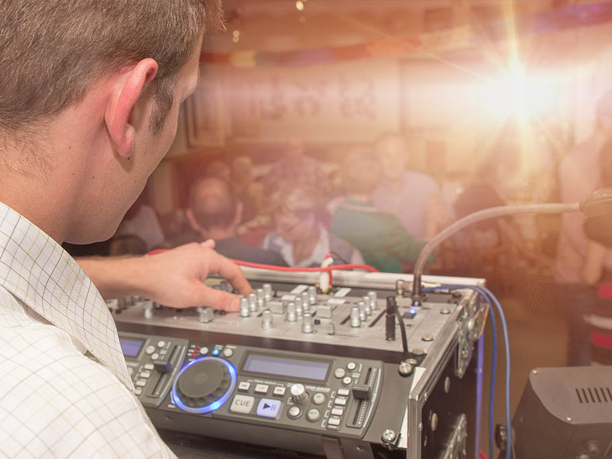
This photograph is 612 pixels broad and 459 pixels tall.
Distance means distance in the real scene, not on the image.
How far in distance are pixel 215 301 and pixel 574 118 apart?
1538mm

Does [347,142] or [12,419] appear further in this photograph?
[347,142]

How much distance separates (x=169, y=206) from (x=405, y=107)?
1.21 meters

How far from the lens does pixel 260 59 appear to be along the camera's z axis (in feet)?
7.74

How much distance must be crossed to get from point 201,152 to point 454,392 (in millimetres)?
1874

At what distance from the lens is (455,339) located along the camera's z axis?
92cm

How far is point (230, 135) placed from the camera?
249 cm

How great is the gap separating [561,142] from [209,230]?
1.55 m

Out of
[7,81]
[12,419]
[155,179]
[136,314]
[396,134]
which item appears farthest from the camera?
[155,179]

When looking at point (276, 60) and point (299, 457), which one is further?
point (276, 60)

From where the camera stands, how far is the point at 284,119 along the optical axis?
2361mm

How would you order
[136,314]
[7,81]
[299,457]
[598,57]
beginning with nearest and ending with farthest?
[7,81], [299,457], [136,314], [598,57]

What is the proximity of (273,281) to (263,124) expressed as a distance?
1261 mm

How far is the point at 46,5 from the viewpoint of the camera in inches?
18.4

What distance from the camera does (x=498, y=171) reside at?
205cm

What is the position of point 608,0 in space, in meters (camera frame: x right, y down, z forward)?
(1.03, -0.78, 1.82)

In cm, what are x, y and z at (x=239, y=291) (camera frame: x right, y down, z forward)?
(-15, 14, 120)

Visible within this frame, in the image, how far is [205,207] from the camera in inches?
101

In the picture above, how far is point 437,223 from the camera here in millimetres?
2148

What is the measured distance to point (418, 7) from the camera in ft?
6.63

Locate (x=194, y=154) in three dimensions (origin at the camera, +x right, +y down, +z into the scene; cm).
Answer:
(-53, -35, 253)

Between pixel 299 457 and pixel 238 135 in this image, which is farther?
pixel 238 135

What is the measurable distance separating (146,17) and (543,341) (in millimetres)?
2003
